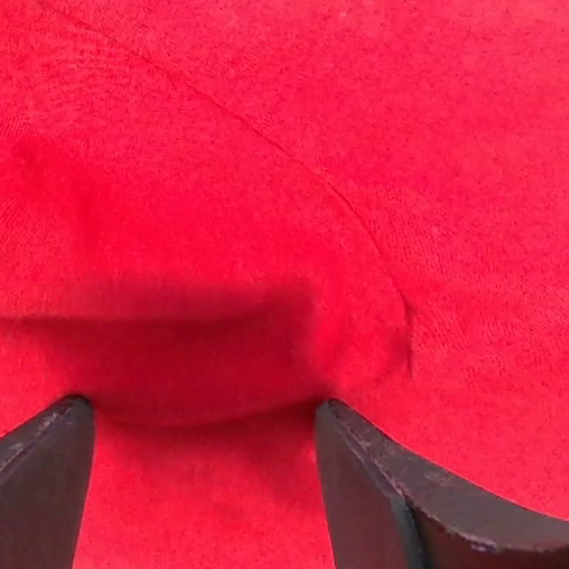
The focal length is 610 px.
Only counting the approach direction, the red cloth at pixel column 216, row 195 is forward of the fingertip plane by 2.6 cm.
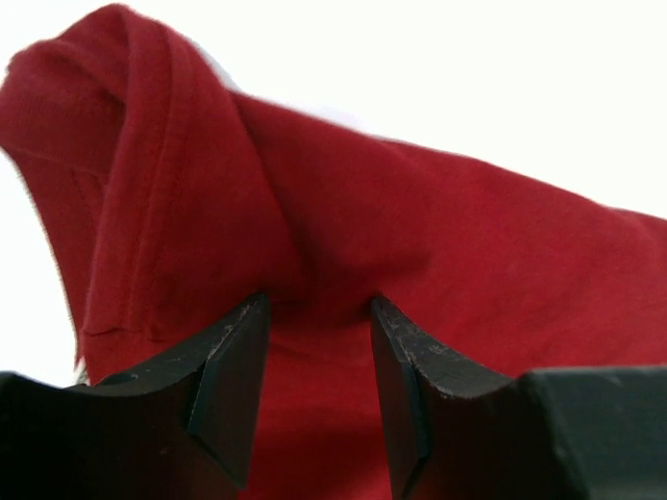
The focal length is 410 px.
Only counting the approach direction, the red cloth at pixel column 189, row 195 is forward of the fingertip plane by 0.8 cm.
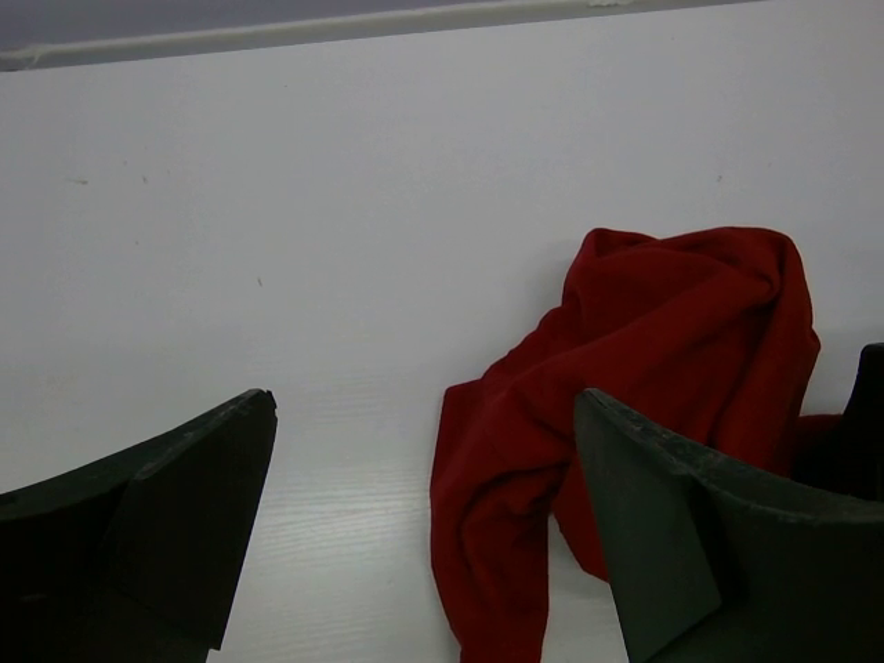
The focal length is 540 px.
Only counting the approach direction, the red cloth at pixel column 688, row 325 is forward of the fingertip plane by 9.2 cm.
